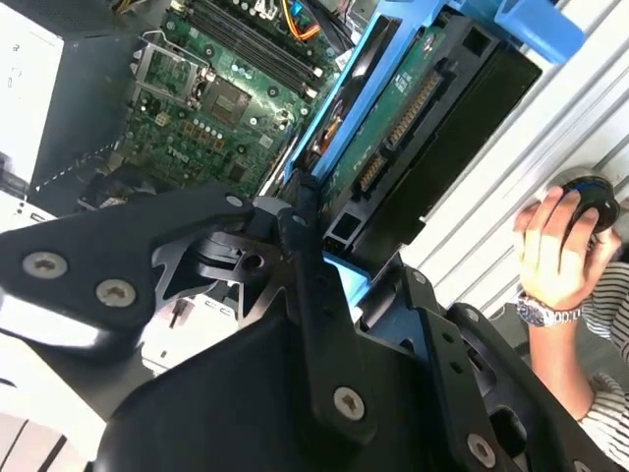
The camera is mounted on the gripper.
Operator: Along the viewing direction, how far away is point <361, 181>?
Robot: 4.7 inches
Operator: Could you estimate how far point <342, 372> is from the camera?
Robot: 2.7 inches
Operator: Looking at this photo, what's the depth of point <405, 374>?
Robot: 3.3 inches
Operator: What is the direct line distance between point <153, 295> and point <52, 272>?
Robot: 0.7 inches
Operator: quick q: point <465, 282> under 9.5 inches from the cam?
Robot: no
